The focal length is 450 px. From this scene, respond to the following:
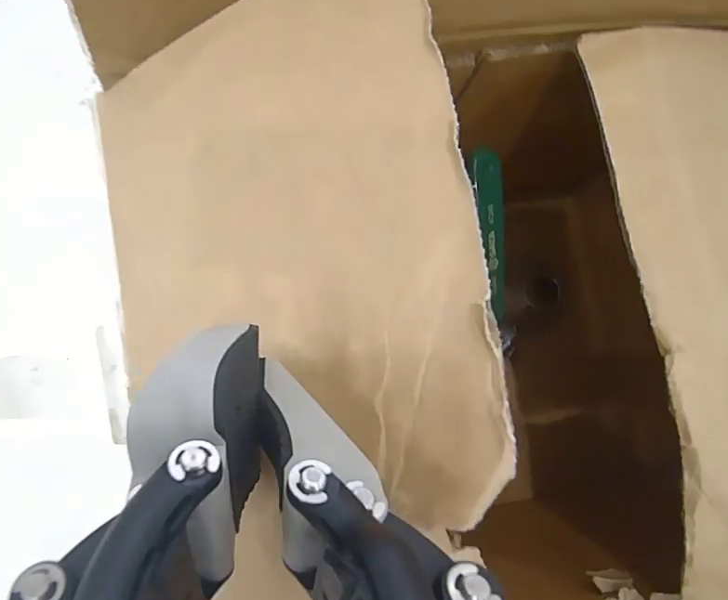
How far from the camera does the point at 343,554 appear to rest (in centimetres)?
7.6

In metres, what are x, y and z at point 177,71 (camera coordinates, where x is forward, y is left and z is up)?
(0.162, 0.067, 0.085)

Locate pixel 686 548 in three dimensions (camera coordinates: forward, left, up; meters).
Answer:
(0.173, -0.120, -0.091)

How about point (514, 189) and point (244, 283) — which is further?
point (514, 189)

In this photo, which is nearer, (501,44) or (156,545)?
(156,545)

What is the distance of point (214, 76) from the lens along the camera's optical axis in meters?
0.160

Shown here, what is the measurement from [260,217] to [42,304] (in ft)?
0.796

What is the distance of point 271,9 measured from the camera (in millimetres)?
161

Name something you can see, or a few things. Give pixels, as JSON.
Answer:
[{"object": "green strip", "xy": [484, 214]}]

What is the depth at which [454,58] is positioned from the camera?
8.13 inches

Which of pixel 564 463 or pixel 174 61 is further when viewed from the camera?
pixel 564 463

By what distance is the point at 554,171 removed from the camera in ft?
1.123

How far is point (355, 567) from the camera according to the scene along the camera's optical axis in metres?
0.072

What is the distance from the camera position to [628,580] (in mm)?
190

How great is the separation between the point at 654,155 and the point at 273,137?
0.144 meters

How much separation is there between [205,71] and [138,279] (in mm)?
78

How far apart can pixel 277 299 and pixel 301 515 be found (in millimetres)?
77

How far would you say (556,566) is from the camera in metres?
0.217
